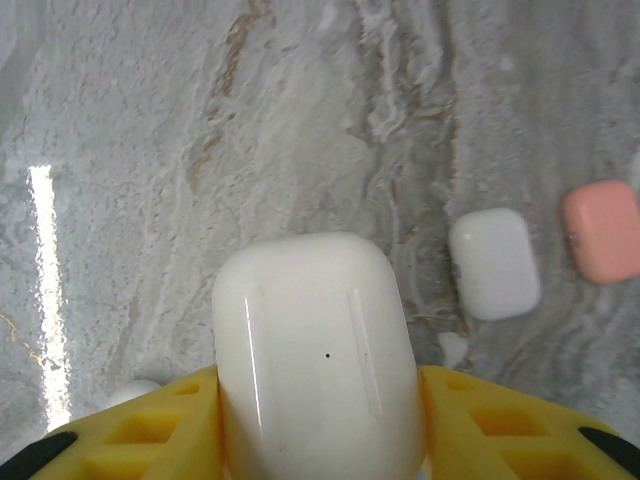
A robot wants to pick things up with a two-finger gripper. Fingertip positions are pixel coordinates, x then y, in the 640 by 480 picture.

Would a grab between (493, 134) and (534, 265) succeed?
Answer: No

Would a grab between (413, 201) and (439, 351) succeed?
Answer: No

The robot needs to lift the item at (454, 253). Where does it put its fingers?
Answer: [[413, 237], [552, 272]]

